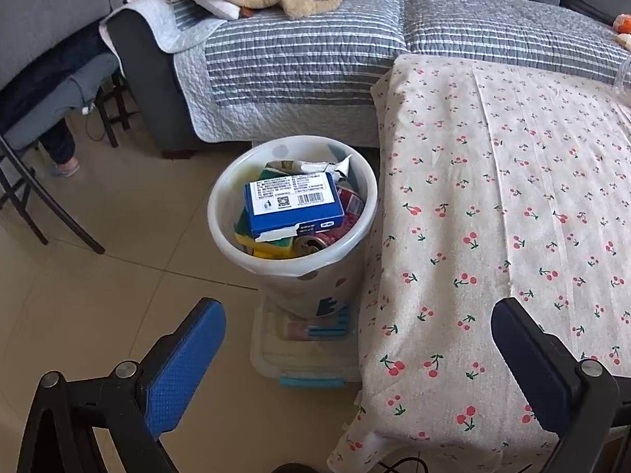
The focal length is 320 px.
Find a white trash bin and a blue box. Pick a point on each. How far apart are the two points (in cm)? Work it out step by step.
White trash bin: pixel (319, 284), depth ≈ 33.7 cm
Blue box: pixel (285, 206), depth ≈ 30.2 cm
Difference across the image ≈ 8.8 cm
Depth difference = 33.7 − 30.2 = 3.5 cm
Total distance = √(difference across the image² + depth difference²) = √(8.8² + 3.5²) = 9.5 cm
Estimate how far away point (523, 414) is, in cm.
16.6
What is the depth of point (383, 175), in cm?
36.7
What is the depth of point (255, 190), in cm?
30.6
